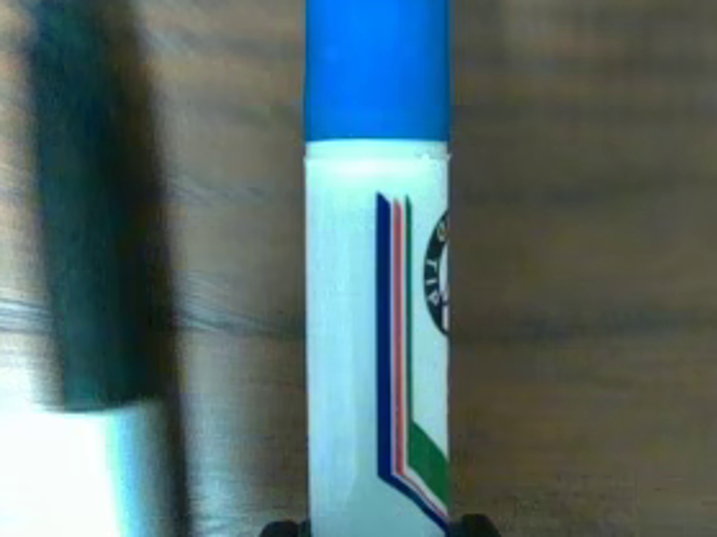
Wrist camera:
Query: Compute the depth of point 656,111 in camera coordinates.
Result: 107 mm
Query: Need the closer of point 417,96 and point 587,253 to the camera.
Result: point 417,96
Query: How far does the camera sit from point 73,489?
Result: 111 mm
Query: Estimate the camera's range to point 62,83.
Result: 104 mm
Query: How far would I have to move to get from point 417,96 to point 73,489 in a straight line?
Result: 69 mm
